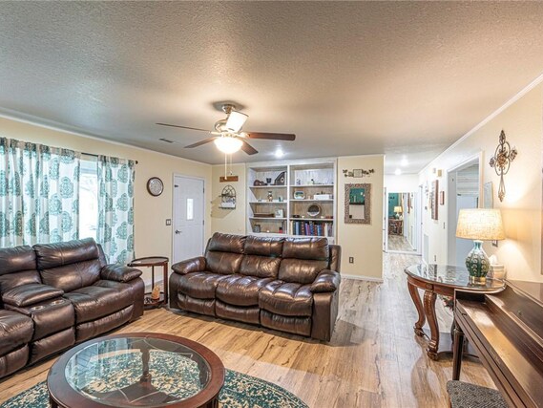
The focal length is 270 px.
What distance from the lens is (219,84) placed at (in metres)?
2.17

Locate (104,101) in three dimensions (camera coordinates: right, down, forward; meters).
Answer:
(-1.61, -0.99, 2.61)

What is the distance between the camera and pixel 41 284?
291 cm

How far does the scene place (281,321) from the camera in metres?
2.97

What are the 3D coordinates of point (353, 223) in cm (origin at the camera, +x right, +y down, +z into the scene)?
(165, 38, 538)

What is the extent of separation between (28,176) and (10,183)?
0.71 feet

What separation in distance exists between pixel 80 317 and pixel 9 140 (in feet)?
7.20

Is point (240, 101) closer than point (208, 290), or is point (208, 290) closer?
point (240, 101)

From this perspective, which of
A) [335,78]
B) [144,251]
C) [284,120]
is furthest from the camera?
[144,251]

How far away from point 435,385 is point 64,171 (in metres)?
4.80

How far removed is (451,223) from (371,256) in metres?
1.50

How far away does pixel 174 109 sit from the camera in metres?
2.75

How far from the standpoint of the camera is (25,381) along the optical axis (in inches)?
86.4

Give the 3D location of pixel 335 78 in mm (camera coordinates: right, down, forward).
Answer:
(488, -951, 2048)

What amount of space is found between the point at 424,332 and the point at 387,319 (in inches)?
19.2

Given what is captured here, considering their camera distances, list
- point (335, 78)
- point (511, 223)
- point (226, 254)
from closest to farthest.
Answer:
point (335, 78) < point (511, 223) < point (226, 254)

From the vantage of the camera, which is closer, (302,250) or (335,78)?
(335,78)

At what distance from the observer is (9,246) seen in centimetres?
311

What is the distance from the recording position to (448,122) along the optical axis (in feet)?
10.2

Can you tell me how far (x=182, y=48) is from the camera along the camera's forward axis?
1678 mm

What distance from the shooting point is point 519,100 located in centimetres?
229

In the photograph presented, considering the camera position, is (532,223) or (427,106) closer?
(532,223)

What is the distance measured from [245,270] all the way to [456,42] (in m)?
3.23
